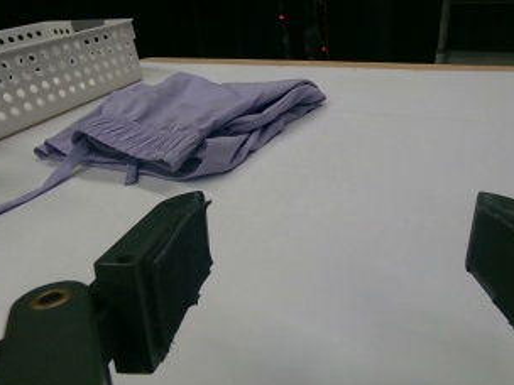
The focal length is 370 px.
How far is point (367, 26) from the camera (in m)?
1.555
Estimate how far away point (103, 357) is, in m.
0.053
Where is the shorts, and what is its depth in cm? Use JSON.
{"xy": [191, 119], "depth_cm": 31.2}
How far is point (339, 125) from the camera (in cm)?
35.1
